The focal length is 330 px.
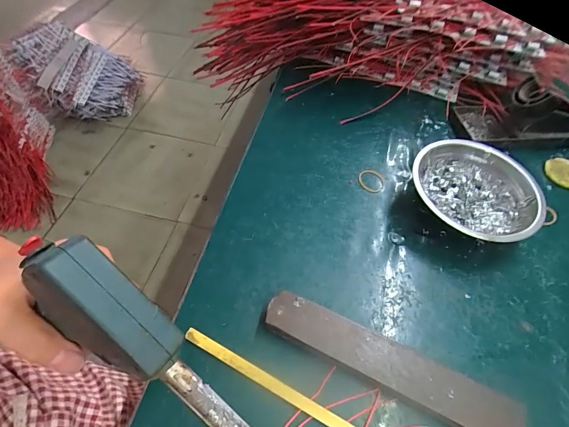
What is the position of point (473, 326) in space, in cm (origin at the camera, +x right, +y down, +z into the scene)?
(16.5, 9.8, 29.1)

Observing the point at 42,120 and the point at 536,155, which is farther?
the point at 42,120

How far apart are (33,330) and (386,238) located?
290 mm

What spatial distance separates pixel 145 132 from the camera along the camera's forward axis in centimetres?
140.8

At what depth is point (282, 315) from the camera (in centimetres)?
27.3

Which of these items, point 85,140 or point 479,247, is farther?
point 85,140

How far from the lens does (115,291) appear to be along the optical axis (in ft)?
0.556

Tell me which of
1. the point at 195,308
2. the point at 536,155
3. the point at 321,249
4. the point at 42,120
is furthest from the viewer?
the point at 42,120

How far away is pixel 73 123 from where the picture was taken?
143.1 centimetres

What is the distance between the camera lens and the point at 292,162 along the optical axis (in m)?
0.395

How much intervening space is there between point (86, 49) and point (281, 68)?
1.229 metres

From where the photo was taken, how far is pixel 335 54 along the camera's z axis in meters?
0.487

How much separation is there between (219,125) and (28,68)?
88.1cm

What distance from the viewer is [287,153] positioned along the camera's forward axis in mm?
401

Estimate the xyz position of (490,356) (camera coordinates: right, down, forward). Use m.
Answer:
(0.171, 0.119, 0.277)

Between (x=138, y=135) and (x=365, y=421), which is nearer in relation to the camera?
(x=365, y=421)

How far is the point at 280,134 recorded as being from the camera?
422 millimetres

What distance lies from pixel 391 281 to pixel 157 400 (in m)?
0.216

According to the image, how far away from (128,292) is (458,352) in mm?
261

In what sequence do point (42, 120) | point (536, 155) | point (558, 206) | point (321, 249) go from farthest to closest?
1. point (42, 120)
2. point (536, 155)
3. point (558, 206)
4. point (321, 249)

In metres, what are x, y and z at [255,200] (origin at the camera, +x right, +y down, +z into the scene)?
(-0.031, -0.014, 0.363)

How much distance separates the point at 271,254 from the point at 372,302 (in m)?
0.103

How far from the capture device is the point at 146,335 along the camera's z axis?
0.168 metres
